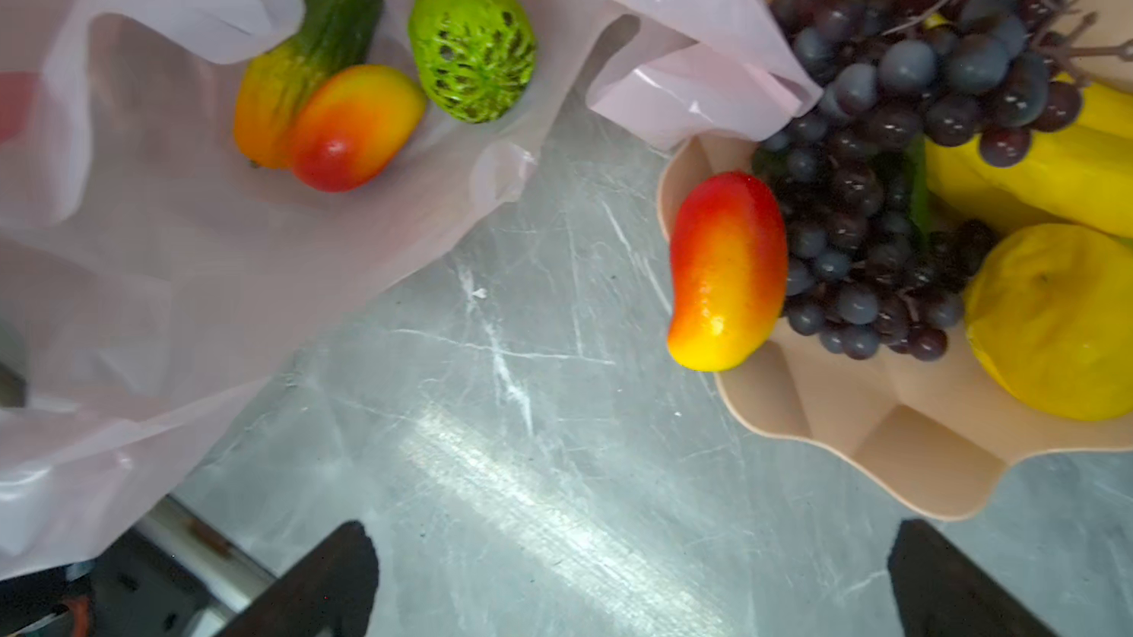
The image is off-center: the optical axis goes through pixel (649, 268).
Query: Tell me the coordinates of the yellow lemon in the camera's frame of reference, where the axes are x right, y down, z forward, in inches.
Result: (6.6, 0.9, 7.9)
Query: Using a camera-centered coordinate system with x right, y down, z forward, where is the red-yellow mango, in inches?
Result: (-6.3, -2.7, 11.3)
